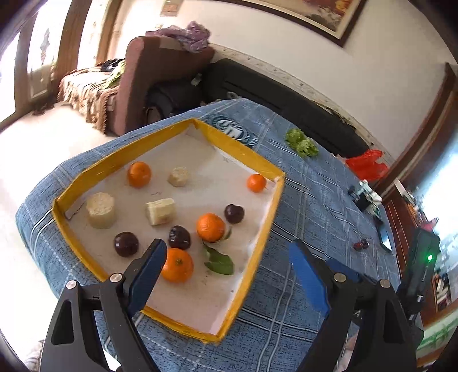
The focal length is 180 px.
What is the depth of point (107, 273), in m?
0.14
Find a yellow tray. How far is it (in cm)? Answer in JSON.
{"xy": [94, 178], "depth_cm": 18.2}
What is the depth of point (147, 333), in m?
0.11
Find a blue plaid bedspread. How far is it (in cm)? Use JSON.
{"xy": [274, 330], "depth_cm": 16.5}
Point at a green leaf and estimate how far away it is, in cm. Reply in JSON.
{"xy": [220, 262], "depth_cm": 18.4}
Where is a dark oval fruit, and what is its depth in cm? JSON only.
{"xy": [179, 235], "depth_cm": 18.6}
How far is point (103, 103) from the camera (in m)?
1.08
